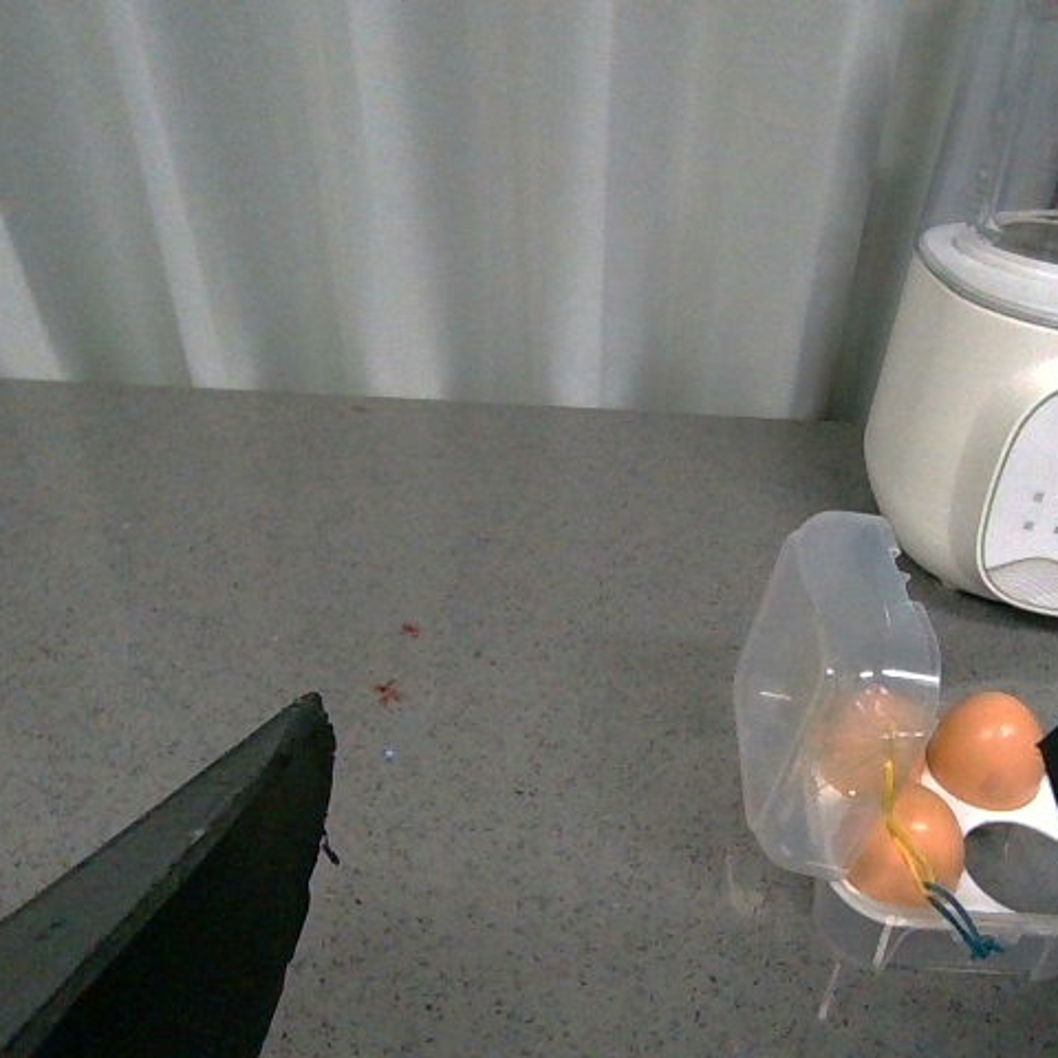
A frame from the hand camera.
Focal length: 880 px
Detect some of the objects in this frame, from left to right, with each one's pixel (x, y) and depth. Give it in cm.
- brown egg: [880, 871], 28.3 cm
- brown egg: [986, 752], 31.8 cm

